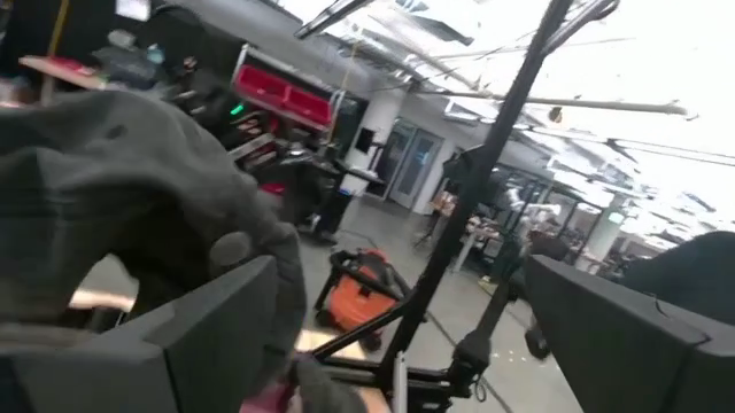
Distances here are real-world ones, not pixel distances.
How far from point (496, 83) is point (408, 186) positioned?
199.3cm

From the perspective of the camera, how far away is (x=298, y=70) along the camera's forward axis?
486.8cm

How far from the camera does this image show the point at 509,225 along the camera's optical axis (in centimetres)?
578.7

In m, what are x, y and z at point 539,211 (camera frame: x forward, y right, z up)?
(5.561, 2.531, -0.025)

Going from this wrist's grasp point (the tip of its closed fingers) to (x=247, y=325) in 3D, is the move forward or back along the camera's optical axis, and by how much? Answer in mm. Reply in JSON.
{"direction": "back", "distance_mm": 23}

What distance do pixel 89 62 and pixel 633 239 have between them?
690.6 centimetres

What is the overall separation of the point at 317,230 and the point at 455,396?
388.4cm

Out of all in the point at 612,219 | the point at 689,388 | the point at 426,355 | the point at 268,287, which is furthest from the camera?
the point at 612,219

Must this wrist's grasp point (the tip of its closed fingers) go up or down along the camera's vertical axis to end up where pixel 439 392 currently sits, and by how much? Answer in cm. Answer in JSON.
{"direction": "down", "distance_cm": 45.1}

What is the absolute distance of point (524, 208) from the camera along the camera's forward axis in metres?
5.648

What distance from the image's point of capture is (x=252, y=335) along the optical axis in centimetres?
8.9

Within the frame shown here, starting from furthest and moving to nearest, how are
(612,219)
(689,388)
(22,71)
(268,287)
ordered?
(612,219), (22,71), (268,287), (689,388)

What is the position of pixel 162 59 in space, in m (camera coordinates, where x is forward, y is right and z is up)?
(4.402, -2.487, 1.806)

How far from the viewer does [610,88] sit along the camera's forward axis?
4.167 m

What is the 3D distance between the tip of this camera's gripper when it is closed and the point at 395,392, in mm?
831

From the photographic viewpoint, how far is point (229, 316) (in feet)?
0.255

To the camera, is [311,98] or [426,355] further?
[311,98]

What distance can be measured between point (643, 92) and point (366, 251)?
3.432 m

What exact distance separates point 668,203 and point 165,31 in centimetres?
648.8

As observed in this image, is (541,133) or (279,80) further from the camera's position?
(541,133)

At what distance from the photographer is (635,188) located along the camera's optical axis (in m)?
4.814

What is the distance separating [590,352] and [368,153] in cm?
463.5

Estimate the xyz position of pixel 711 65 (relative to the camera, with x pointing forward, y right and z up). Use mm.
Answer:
(3142, 2909, 1230)

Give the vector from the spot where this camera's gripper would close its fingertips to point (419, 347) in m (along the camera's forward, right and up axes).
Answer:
(3.069, 0.411, -1.157)

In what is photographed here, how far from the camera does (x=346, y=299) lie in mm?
2599

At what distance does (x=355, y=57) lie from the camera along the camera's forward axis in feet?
17.778
